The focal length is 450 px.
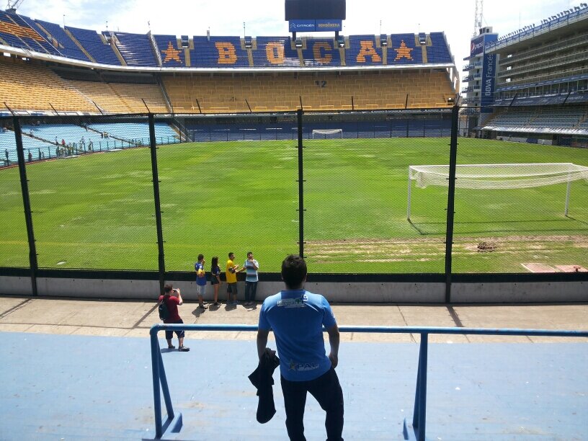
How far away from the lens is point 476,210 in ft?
53.4

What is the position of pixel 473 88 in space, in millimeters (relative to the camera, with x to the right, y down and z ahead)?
(31192, -23033, 77688)

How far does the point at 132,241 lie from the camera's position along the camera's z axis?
498 inches

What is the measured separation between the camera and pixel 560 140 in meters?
43.2

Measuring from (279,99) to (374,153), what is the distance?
35283 mm

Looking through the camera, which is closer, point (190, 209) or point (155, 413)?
point (155, 413)

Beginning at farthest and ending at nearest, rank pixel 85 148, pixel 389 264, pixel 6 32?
1. pixel 6 32
2. pixel 85 148
3. pixel 389 264

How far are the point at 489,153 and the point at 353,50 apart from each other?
46.3m

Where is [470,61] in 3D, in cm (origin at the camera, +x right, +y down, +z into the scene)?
(3124, -2806, 7875)

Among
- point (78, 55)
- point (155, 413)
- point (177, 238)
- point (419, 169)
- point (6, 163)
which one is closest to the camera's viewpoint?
point (155, 413)

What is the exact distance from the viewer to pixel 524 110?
50.4 m

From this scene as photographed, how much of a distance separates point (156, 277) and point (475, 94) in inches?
3009

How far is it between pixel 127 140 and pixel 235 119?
58.6 ft

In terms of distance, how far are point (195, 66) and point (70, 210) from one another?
5495 cm

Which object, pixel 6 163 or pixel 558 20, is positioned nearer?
pixel 6 163

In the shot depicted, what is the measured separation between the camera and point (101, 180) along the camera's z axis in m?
24.5

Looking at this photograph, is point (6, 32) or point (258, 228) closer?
point (258, 228)

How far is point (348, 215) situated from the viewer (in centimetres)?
1548

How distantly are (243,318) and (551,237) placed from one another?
9543mm

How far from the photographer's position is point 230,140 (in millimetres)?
53625

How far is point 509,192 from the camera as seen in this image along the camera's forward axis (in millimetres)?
19344

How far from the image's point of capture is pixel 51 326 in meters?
7.61

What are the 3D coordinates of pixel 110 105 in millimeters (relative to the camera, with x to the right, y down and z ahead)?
(-23580, -14778, 57344)
